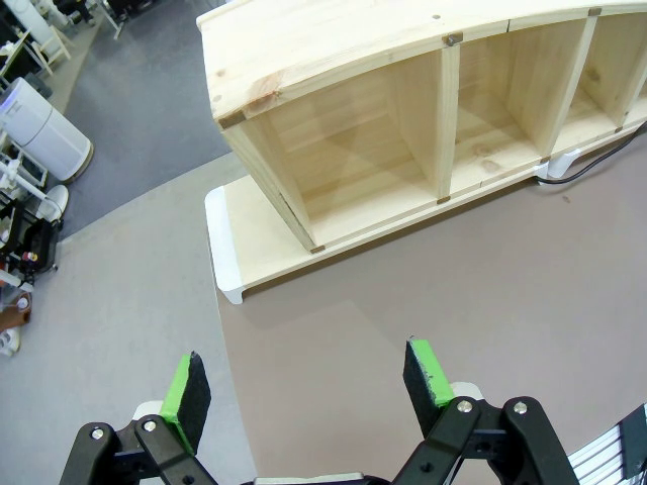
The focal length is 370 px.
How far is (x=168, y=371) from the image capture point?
1.498 meters

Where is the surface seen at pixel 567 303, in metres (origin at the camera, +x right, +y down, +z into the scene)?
(0.354, 0.081, 0.445)

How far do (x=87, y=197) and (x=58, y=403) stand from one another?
1369mm

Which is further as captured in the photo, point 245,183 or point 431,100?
point 245,183

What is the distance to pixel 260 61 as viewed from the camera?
0.279 meters

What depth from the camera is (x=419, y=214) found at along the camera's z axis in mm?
497

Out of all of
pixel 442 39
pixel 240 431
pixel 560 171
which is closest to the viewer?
pixel 442 39

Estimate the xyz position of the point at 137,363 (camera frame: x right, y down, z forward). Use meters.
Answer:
(-0.889, 0.554, 1.548)

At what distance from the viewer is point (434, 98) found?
348 millimetres

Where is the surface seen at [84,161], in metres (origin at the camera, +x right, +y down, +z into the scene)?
(-1.774, -0.645, 2.272)

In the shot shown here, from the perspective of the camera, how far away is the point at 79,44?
359.6 cm

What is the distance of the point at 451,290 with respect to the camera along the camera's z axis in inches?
19.64

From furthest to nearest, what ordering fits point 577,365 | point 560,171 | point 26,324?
point 26,324, point 560,171, point 577,365

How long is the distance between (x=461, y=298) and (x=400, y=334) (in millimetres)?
100

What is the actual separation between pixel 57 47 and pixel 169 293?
431.9 cm

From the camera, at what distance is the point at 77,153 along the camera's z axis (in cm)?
218.6

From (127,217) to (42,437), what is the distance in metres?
1.467

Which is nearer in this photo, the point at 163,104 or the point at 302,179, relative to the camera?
the point at 302,179

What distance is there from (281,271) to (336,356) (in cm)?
14.4

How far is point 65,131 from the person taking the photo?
80.08 inches

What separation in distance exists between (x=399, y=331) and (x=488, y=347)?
127mm

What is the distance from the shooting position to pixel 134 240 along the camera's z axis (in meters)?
1.862

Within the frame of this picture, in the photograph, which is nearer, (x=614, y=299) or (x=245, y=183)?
(x=614, y=299)
